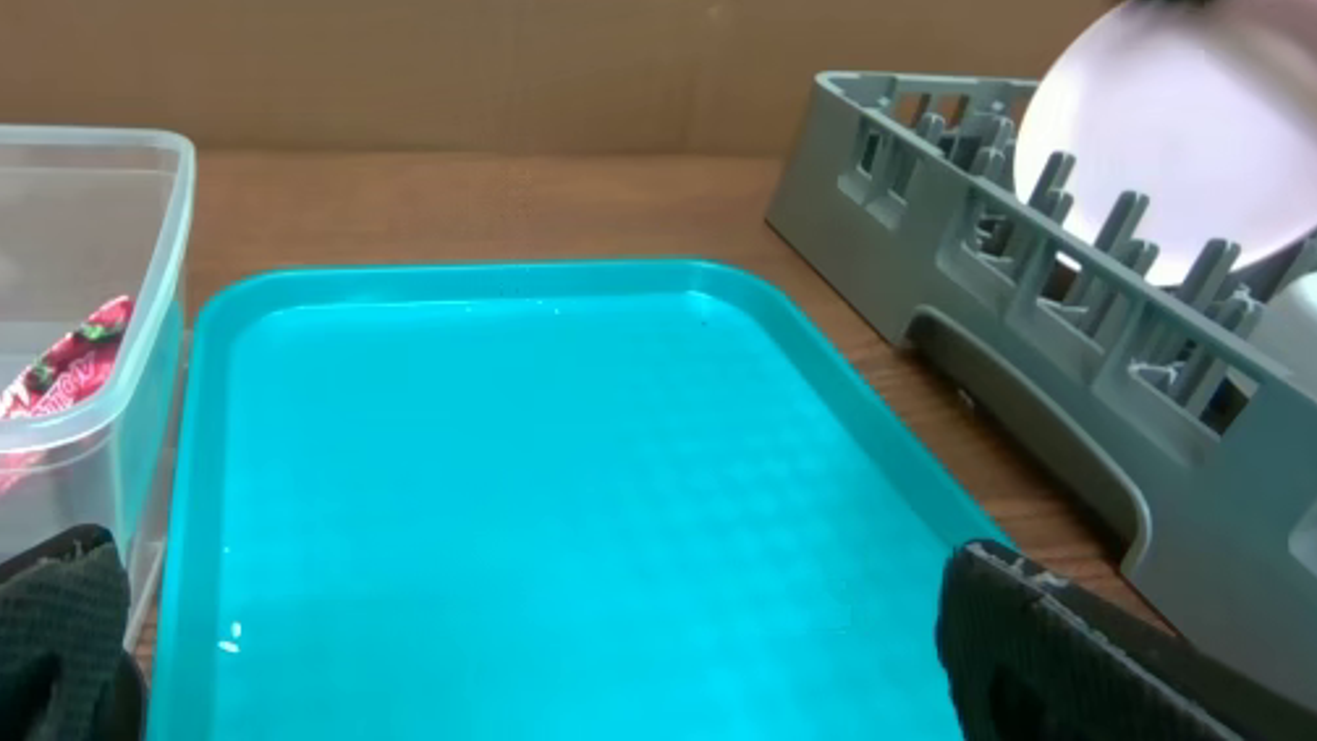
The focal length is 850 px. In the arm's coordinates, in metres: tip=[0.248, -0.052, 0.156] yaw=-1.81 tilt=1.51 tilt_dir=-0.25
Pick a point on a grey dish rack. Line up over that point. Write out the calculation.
Grey dish rack: at (1218, 464)
Going straight down, the gripper lands: below the image
Error right in the image ≈ 0.259 m
Error up in the image ≈ 0.161 m
Image right, in the arm's axes = (cos(yaw), sin(yaw)) = (cos(-1.81), sin(-1.81)) = (-0.237, -0.972)
Image up, in the arm's axes = (-sin(yaw), cos(yaw)) = (0.972, -0.237)
Move = error right · image right + error up · image up = 0.259 · (-0.237, -0.972) + 0.161 · (0.972, -0.237) = (0.095, -0.290) m
Goal = tip + move = (0.248, -0.052) + (0.095, -0.290) = (0.343, -0.342) m
Length of the move = √(0.095² + (-0.290)²) = 0.305 m
Lined up before moving (within 0.02 m)? 0.305 ≥ 0.02, so no
